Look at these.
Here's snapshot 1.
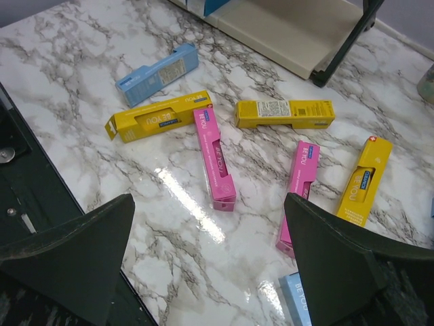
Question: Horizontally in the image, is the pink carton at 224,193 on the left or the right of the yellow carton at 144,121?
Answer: right

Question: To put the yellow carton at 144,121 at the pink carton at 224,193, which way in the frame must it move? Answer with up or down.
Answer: down

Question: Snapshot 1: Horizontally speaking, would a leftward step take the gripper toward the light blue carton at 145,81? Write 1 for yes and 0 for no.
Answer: 1

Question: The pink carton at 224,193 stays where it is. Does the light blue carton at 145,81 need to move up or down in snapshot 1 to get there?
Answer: down

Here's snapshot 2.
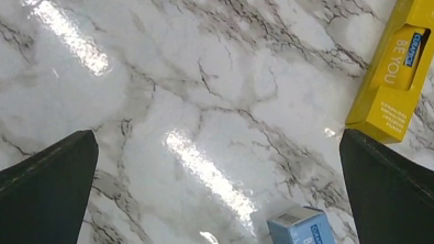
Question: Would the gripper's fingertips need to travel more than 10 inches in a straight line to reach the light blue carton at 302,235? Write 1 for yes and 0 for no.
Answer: 0

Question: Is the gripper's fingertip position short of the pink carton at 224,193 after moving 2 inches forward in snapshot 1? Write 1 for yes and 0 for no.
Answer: 1

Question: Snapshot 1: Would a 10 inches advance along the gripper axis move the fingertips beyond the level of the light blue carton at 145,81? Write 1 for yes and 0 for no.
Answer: 0

